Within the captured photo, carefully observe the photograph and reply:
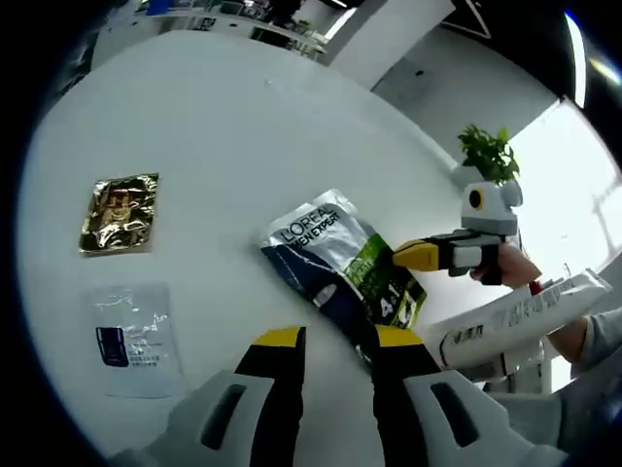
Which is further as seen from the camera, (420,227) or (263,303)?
(420,227)

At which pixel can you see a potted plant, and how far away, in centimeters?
(486, 151), 64.5 centimeters

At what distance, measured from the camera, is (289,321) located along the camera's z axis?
0.123 meters

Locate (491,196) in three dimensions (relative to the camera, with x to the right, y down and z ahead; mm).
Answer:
(191, -53, 189)

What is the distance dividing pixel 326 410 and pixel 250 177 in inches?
7.37

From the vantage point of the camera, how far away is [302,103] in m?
0.300

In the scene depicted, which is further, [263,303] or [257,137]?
[257,137]

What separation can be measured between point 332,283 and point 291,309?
0.037 m

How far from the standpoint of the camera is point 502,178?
2.076ft

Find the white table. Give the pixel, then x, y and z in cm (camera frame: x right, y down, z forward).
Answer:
(194, 117), at (-14.8, -13.2, 15.5)

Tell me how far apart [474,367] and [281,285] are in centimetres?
17.8

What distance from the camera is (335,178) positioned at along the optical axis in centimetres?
23.1

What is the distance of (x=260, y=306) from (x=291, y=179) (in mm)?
122

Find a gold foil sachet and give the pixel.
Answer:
(119, 212)

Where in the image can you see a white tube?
(515, 319)

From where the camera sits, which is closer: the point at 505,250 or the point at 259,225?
the point at 259,225

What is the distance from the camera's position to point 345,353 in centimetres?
13.0

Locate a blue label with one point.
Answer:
[131,336]

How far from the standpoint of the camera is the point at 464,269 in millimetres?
211

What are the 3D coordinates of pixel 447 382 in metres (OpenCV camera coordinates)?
(0.040, 0.050, 0.051)

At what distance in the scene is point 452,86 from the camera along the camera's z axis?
1736 mm

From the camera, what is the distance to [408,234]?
0.262 m
